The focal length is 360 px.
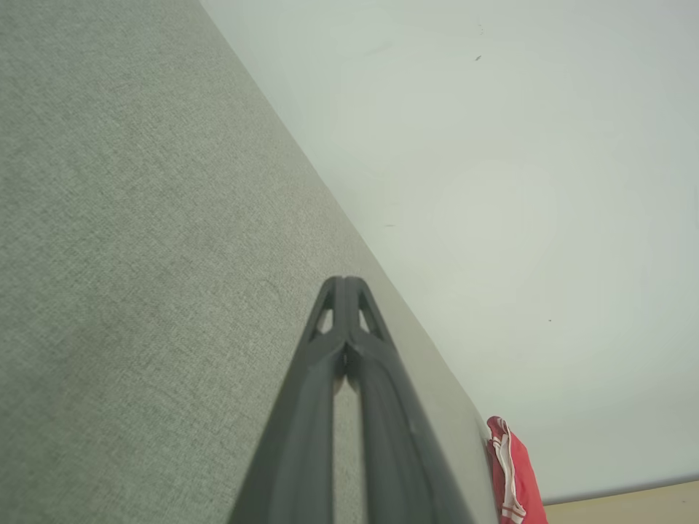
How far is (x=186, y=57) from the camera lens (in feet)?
1.042

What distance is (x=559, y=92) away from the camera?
0.555 m

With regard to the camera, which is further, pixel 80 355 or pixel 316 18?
pixel 316 18

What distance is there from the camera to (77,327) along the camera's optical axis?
0.453 feet

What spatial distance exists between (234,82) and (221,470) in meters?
0.388

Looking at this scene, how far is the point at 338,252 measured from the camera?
411 mm

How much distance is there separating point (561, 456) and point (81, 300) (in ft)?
4.225

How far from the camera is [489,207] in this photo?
65.4 centimetres

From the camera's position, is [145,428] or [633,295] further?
[633,295]

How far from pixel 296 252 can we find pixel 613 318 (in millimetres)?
774

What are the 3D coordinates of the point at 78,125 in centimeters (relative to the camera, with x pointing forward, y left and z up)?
(17.6, 14.2, 7.2)

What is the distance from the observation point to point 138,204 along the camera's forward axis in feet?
0.613

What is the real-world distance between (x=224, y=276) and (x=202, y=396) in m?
0.076

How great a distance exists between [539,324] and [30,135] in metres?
0.872

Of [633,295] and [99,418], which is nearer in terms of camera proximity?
[99,418]

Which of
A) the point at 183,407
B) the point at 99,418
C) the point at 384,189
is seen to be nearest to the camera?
the point at 99,418

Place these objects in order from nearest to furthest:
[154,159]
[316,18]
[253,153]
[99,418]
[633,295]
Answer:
[99,418] < [154,159] < [253,153] < [316,18] < [633,295]

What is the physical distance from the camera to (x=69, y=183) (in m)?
0.159

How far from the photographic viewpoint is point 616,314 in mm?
760

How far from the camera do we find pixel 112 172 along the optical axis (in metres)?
0.181

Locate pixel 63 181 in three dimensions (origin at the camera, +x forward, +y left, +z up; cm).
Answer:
(15.7, 13.4, 3.8)

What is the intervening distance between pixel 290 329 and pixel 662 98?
656 mm

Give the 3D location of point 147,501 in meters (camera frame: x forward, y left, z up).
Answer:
(0.134, 0.084, -0.100)
